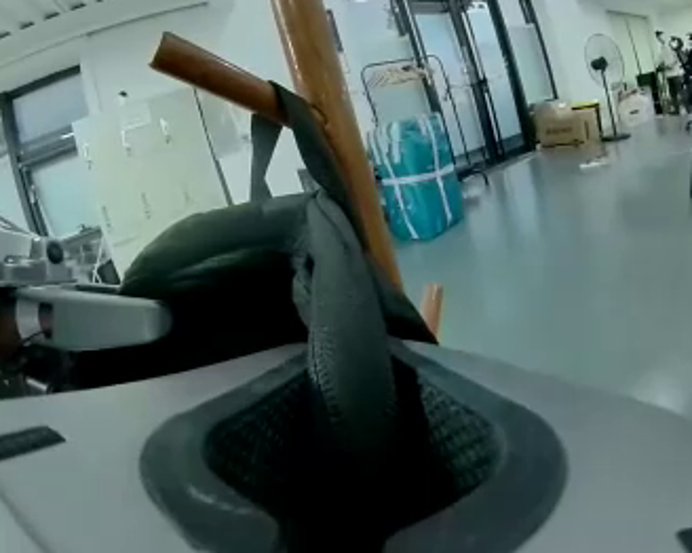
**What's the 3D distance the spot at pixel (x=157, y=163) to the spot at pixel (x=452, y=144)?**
Around 10.1 ft

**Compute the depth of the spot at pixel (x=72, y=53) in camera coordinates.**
Around 6.0 ft

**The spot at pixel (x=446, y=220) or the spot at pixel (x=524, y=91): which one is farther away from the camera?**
The spot at pixel (x=524, y=91)

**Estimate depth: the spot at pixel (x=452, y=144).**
Around 11.2 ft

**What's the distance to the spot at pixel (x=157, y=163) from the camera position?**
Around 6.3 ft

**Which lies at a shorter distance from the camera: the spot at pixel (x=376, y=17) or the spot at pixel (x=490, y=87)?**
The spot at pixel (x=376, y=17)

